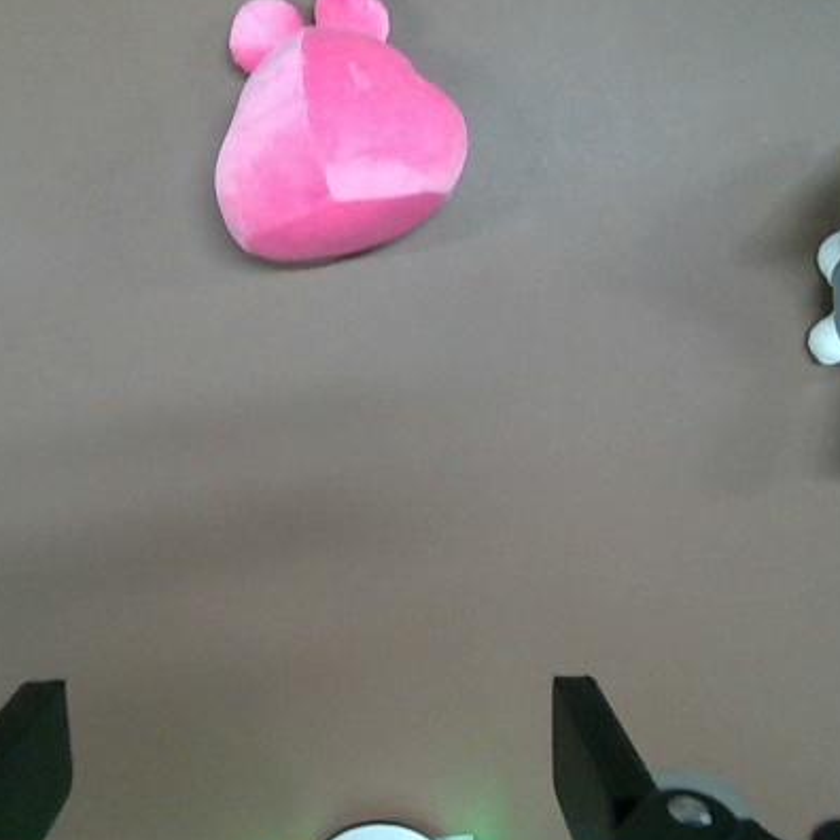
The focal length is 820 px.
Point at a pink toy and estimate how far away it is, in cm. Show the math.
Position in the image: (342, 145)
Endpoints: (221, 151), (437, 87)
Apparent span = √((437 - 221)² + (151 - 87)²) = 225 px
Actual span ≈ 16.3 cm
Depth = focal length × actual span / apparent span = 820 × 16.3 / 225 = 59.4 cm
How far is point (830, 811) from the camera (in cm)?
78.4
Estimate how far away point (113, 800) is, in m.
0.795
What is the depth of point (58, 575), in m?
0.756
